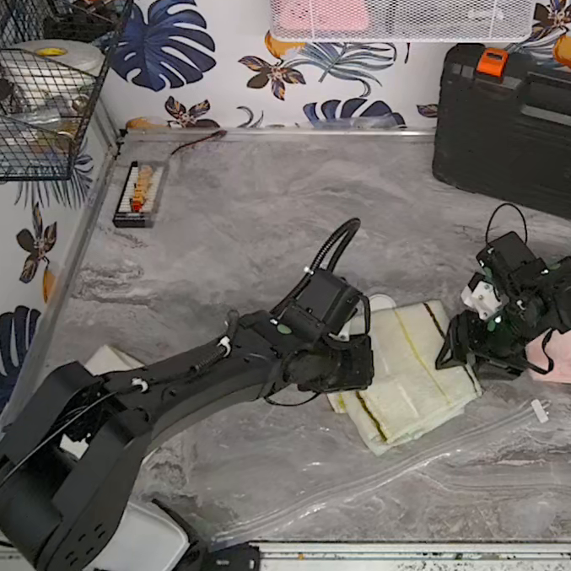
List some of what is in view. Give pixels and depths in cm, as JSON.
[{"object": "black wire basket", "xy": [13, 86], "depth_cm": 85.4}, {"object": "pink triangular object", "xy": [329, 1], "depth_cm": 89.9}, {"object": "black plastic tool case", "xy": [501, 128], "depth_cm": 93.8}]
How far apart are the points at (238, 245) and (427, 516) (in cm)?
51.8
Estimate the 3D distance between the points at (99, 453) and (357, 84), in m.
0.865
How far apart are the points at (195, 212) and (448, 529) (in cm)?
65.8
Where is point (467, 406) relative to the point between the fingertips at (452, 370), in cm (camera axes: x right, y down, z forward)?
1.7, 4.0, -3.4
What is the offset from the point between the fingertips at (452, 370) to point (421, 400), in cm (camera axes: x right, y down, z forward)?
-4.8, 2.9, -4.5
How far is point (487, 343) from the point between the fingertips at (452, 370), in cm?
11.0
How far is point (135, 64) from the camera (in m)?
1.151
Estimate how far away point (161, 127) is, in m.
1.277
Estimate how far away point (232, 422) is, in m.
0.884
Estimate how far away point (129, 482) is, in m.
0.461
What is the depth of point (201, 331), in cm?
96.9
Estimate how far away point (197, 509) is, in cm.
81.1
